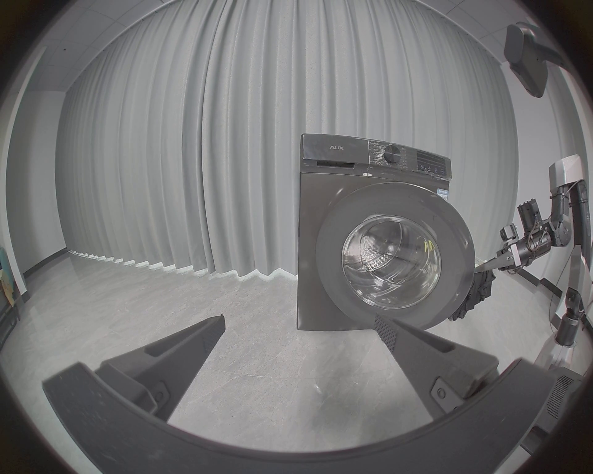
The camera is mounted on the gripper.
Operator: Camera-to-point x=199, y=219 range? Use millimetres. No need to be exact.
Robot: 1059 mm
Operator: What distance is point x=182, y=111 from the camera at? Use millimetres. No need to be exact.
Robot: 763 mm
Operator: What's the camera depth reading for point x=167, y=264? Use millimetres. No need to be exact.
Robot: 1170 mm
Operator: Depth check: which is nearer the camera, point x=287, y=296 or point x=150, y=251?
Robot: Point x=287, y=296
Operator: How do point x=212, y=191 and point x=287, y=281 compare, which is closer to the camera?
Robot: Point x=212, y=191
